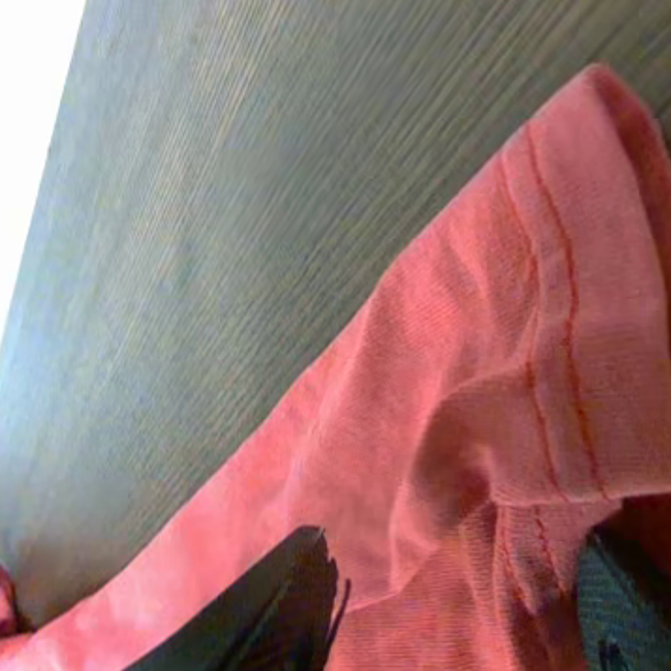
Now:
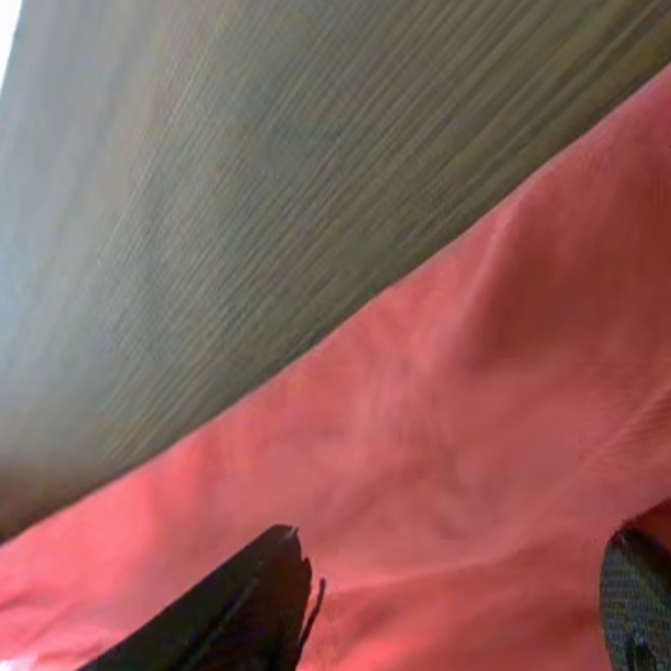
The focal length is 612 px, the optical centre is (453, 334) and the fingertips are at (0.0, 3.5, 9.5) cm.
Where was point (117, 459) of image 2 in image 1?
[134, 539]
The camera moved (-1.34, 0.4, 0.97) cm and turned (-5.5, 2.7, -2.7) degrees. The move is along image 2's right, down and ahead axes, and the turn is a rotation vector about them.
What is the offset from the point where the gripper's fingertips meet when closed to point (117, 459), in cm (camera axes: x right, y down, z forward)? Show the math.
In image 1: (134, 539)
Lens distortion: small
With the camera's turn undone = (134, 539) rotated by (5.5, -2.7, 2.7) degrees = (97, 464)
Parallax in x = 97 - 117 = -20 px
Pixels from centre = 97 - 453 = -356 px
Depth = (focal length × move right - pixels from centre × move ahead) / parallax = (612 × (-1.34) - (-356) × 0.97) / (-20) = (-820.08 - (-345.32)) / (-20) = -474.76 / (-20) = 23.7 cm
Right of the camera = (x - centre x) × depth / focal length = (117 - 453) × 23.7 / 612 = -13.0 cm
Down from the camera = (y - centre y) × depth / focal length = (459 - 334) × 23.7 / 612 = 4.8 cm
From the fingertips = (right, down, depth) - fingertips = (-13.0, 4.8, 23.7) - (0.0, 3.5, 9.5) = (-13.0, 1.3, 14.2) cm
Would closing now pinch that exact spot? no
